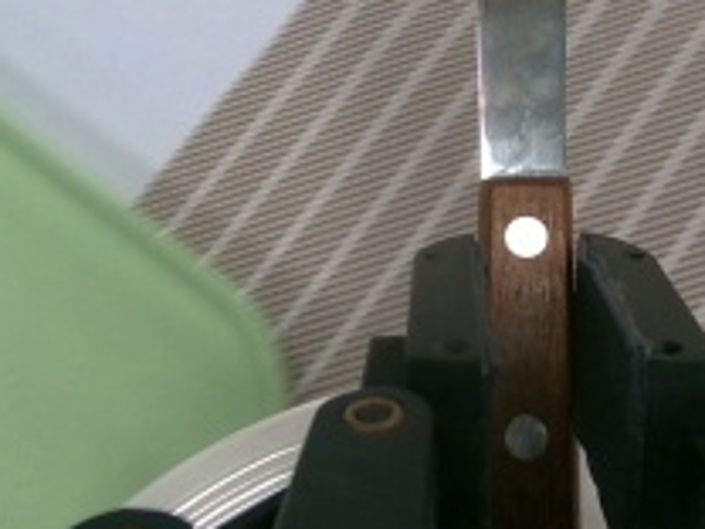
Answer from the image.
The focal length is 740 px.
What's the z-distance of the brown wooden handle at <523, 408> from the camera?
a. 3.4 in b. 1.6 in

a

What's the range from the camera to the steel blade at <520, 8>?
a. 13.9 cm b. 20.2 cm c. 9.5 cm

c

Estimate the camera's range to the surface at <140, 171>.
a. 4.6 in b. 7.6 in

b

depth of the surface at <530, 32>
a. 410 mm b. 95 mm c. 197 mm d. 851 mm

b

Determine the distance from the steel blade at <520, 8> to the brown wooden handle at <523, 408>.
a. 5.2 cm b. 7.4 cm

a

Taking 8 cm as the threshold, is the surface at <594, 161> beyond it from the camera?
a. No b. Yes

b

